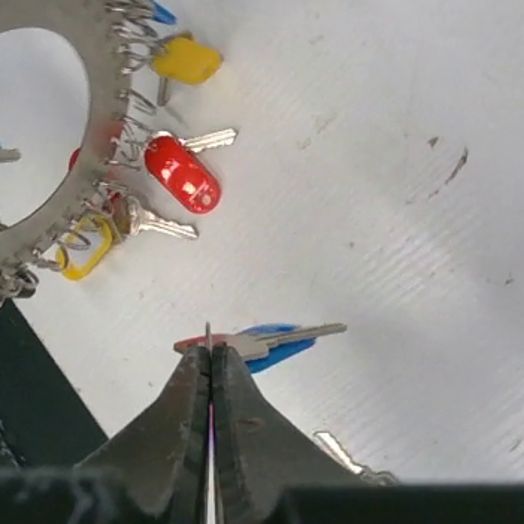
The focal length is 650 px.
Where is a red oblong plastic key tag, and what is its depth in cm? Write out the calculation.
Location: (175, 166)
Endpoints: (149, 141), (214, 207)
Size in the image = √((214 − 149)² + (207 − 141)²) = 93 px
Actual size ≈ 5.0 cm
Depth = focal length × actual size / size in the image = 650 × 5.0 / 93 = 34.9 cm
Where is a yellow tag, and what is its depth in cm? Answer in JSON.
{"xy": [187, 61], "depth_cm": 33.1}
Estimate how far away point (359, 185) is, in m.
0.31
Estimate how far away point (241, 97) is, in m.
0.34
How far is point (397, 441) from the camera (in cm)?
30.6
